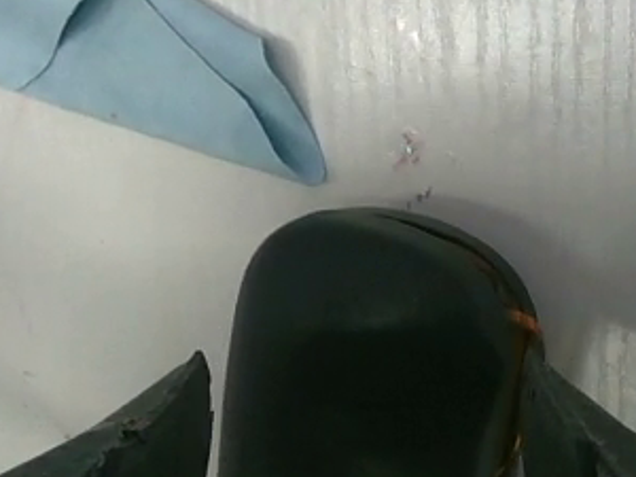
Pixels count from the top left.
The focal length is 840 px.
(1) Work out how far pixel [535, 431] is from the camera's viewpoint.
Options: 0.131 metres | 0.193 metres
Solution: 0.131 metres
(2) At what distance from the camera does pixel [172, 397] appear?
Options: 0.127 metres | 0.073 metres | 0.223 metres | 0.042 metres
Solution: 0.127 metres
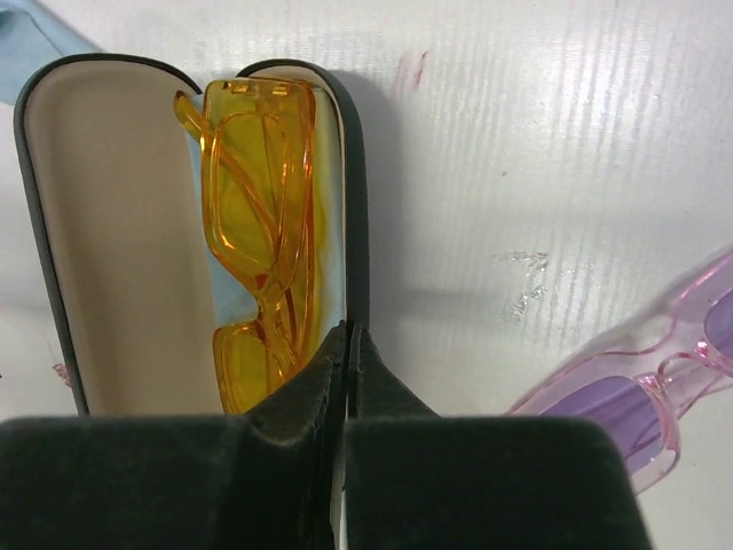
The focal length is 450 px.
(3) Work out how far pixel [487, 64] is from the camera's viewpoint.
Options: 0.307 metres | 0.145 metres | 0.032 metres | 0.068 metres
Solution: 0.145 metres
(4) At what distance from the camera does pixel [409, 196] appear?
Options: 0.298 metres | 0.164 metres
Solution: 0.164 metres
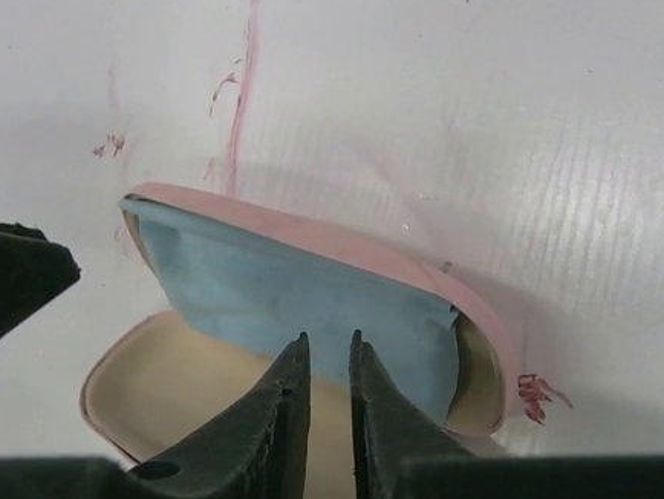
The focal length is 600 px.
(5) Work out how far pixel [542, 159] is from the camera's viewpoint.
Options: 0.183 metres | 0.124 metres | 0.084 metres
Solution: 0.183 metres
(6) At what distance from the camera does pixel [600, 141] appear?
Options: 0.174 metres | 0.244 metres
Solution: 0.174 metres
